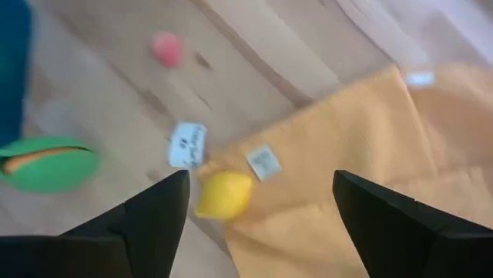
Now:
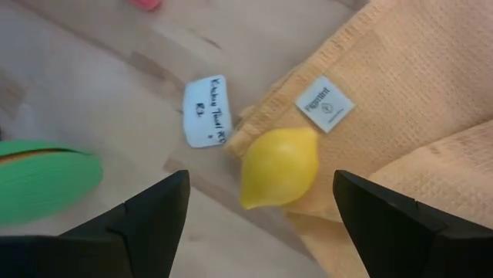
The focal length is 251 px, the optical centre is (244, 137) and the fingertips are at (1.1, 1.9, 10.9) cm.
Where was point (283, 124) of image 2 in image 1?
[235, 168]
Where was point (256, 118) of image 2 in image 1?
[219, 160]
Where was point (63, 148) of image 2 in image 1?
[82, 147]
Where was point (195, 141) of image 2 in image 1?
[174, 163]
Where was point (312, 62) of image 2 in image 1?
[262, 136]
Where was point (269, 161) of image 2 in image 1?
[220, 191]
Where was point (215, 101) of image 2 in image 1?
[194, 141]
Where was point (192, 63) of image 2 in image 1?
[186, 110]
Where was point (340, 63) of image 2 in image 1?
[280, 140]
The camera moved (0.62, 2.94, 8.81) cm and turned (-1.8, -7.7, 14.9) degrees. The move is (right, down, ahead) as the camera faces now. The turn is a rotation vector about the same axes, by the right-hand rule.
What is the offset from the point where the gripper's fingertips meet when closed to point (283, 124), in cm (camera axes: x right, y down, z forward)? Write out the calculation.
In image 1: (235, 168)
Lens distortion: small
Without the rotation = (235, 168) rotated by (1.8, 7.7, -14.9) degrees = (276, 157)
Parallax in y = 157 − 124 = 33 px
Pixels from centre = 157 − 137 = 20 px
Depth = (focal length × move down − pixels from centre × move ahead) ÷ parallax = (251 × 2.94 − 20 × 8.81) ÷ 33 = (737.94 − 176.2) ÷ 33 = 561.74 ÷ 33 = 17.0 cm
Right of the camera = (x − centre x) × depth ÷ focal length = (283 − 244) × 17.0 ÷ 251 = 2.6 cm
Down from the camera = (y − centre y) × depth ÷ focal length = (124 − 137) × 17.0 ÷ 251 = -0.9 cm
From the fingertips = (right, down, depth) − fingertips = (2.6, -0.9, 17.0) − (1.1, 1.9, 10.9) = (1.5, -2.8, 6.1) cm
Is that point where the fingertips would close? no
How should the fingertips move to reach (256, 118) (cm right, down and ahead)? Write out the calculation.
In image 1: (219, 160)
Lens distortion: small
Without the rotation = (219, 160) rotated by (1.8, 7.7, -14.9) degrees = (258, 153)
Parallax in y = 153 − 118 = 35 px
Pixels from centre = 153 − 137 = 16 px
Depth = (focal length × move down − pixels from centre × move ahead) ÷ parallax = (251 × 2.94 − 16 × 8.81) ÷ 35 = (737.94 − 140.96) ÷ 35 = 596.98 ÷ 35 = 17.1 cm
Right of the camera = (x − centre x) × depth ÷ focal length = (256 − 244) × 17.1 ÷ 251 = 0.8 cm
Down from the camera = (y − centre y) × depth ÷ focal length = (118 − 137) × 17.1 ÷ 251 = -1.3 cm
From the fingertips = (right, down, depth) − fingertips = (0.8, -1.3, 17.1) − (1.1, 1.9, 10.9) = (-0.3, -3.2, 6.2) cm
Is that point where the fingertips would close? no
